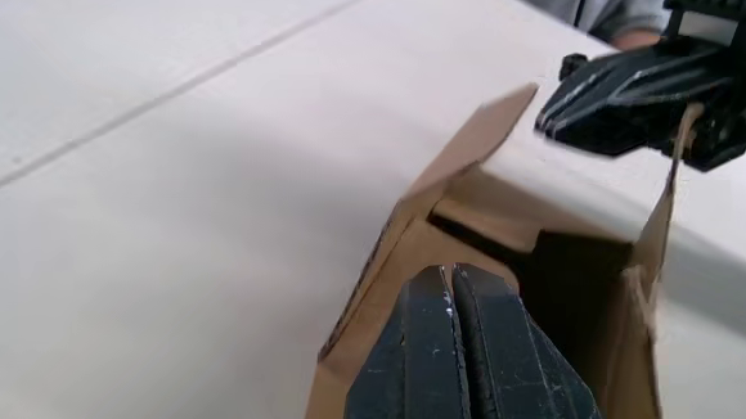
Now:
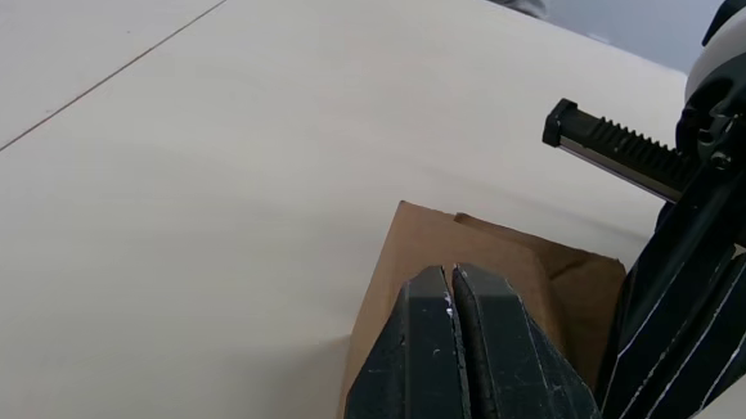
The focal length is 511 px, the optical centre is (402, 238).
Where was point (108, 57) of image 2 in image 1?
[250, 42]
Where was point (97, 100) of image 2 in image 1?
[238, 75]
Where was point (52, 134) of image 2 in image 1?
[203, 96]
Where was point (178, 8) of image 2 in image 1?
[308, 8]
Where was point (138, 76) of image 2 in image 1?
[270, 60]
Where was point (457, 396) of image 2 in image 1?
on the gripper
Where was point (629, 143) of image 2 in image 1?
moved
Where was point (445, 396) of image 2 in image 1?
on the gripper
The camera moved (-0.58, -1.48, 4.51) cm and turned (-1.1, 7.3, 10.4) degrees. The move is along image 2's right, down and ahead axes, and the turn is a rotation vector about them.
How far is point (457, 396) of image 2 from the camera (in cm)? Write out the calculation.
Match in image 1: it moves with the camera, so can't triangulate
Depth ≈ 6.0 cm
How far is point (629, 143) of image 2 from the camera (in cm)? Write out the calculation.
Match in image 1: it moved, so can't triangulate
Depth ≈ 14.7 cm
